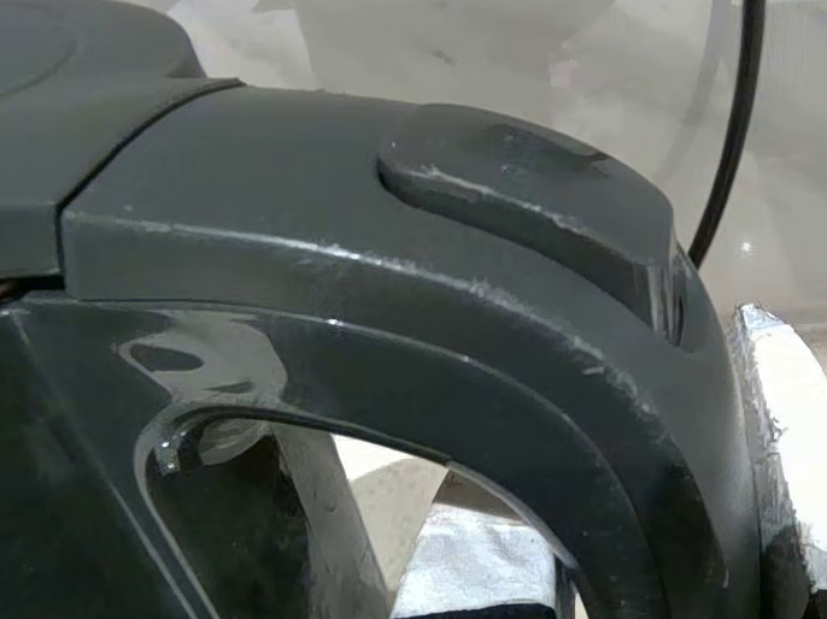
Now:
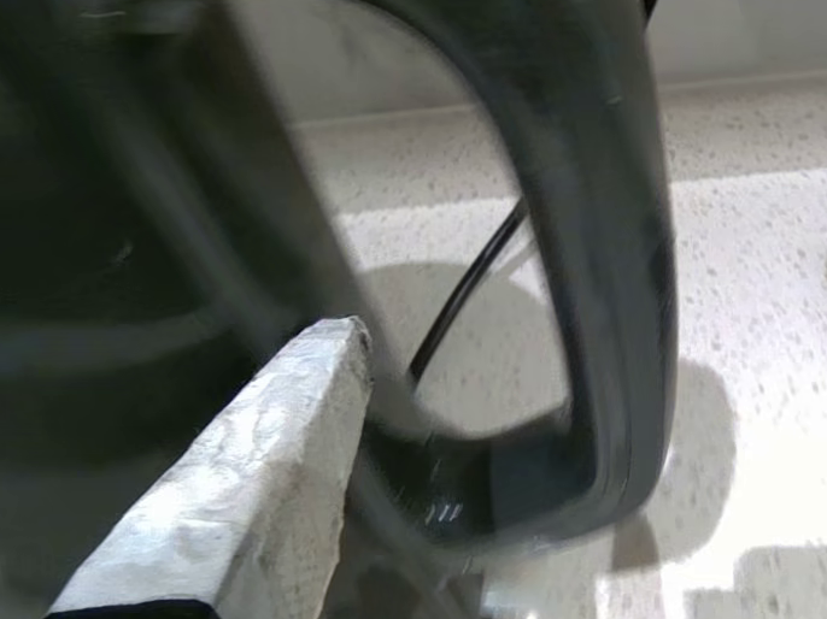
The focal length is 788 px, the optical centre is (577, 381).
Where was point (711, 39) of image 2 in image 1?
[748, 291]
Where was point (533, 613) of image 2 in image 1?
out of view
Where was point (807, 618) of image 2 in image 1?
out of view
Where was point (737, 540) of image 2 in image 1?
out of view
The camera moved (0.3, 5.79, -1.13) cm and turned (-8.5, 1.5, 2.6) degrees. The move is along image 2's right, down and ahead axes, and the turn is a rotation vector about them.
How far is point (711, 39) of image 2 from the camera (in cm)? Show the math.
In image 1: (748, 291)
Lens distortion: small
Corrected for the turn = (748, 291) rotated by (8.5, -1.5, -2.6) degrees = (724, 163)
Disparity in y = 163 − 39 = 124 px
Pixels from centre = 163 − 381 = -218 px
Depth = (focal length × move down − pixels from centre × move ahead) / disparity = (788 × 5.79 − (-218) × (-1.13)) / 124 = (4562.52 − 246.34) / 124 = 4316.18 / 124 = 34.8 cm
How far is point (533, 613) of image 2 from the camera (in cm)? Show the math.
In image 1: out of view, so can't triangulate
Depth by eye ≈ 25.7 cm
